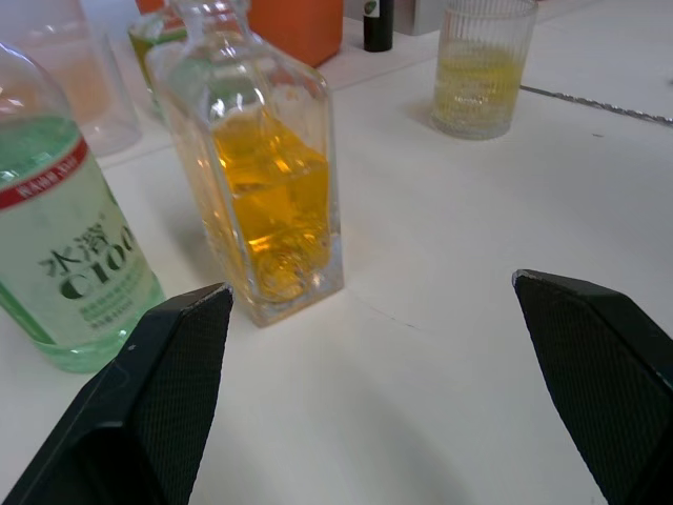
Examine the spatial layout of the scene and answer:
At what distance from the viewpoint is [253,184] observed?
168 mm

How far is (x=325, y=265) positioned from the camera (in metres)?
0.21

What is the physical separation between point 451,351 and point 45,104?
0.624 ft

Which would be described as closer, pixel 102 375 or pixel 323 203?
pixel 102 375

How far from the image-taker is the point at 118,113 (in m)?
0.35

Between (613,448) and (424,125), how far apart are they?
13.07 inches

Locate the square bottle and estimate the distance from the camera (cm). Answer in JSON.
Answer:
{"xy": [268, 179], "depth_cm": 17.0}

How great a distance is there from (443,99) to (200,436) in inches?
12.85

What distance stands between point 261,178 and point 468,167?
194mm

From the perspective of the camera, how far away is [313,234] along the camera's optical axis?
19.8 centimetres

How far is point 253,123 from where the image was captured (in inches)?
6.21

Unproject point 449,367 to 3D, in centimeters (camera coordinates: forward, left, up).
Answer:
(18.4, -5.0, -5.1)

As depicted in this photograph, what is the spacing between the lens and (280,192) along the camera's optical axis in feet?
0.58

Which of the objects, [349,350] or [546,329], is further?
[349,350]

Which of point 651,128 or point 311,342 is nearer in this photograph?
point 311,342

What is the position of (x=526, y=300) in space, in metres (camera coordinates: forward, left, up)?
(0.097, -0.044, -0.011)

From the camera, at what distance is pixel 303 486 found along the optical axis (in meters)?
0.15

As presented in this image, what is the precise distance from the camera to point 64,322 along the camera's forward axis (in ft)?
0.58
